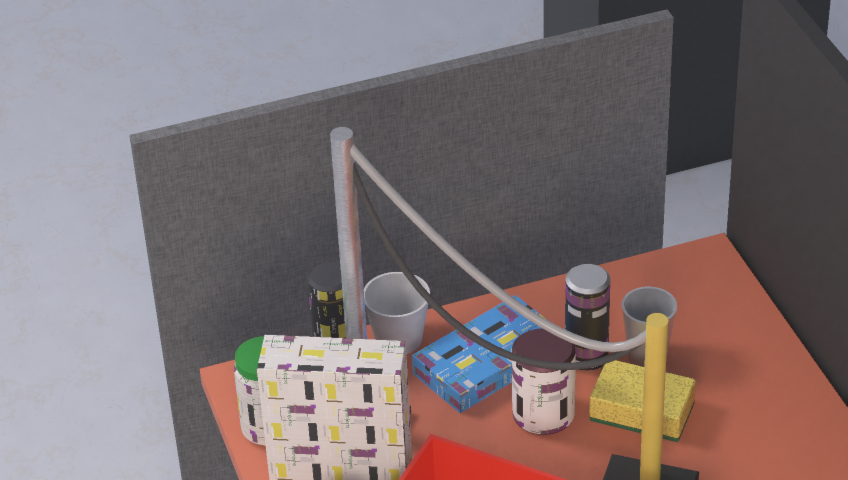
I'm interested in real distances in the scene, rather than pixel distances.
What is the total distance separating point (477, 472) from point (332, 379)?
216 mm

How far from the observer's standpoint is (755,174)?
9.054ft

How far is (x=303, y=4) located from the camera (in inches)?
182.90

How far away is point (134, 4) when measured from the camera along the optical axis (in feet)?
15.31

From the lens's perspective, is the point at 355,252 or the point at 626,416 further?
the point at 626,416

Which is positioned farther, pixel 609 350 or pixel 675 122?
pixel 675 122

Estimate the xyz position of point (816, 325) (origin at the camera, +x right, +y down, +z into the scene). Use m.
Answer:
(0.475, 0.103, 2.690)

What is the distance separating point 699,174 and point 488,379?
1.61 metres

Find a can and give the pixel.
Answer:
(588, 308)

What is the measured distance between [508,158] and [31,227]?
1.44 meters

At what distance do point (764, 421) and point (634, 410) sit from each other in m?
0.16

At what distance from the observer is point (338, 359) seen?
2.43 m

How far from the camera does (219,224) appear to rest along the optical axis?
2.86m

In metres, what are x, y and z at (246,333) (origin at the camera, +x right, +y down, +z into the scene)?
(-0.239, 0.126, 2.996)

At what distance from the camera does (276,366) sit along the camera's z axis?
2427 millimetres

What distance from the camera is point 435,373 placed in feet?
8.71

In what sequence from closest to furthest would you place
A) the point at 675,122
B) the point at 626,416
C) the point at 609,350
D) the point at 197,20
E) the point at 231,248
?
the point at 609,350 < the point at 626,416 < the point at 231,248 < the point at 675,122 < the point at 197,20

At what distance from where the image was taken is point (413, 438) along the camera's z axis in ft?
8.60
